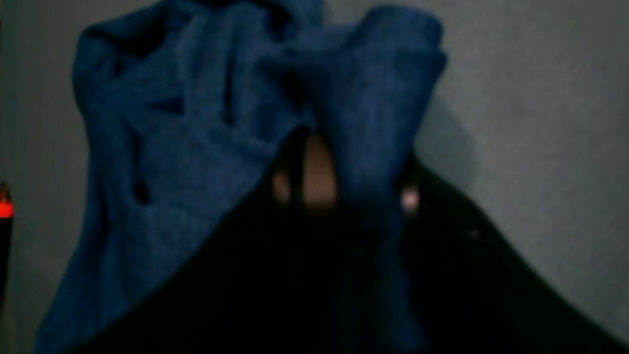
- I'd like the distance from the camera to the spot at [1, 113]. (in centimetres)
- approx. 44.4 cm
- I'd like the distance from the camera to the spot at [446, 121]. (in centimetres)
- approx. 10.3 cm
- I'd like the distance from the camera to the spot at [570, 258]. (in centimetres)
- approx. 8.7 cm
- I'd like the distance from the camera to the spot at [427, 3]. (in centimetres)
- approx. 11.3 cm
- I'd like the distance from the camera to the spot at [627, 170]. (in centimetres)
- approx. 8.0 cm
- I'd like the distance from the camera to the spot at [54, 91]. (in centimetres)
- approx. 34.0 cm
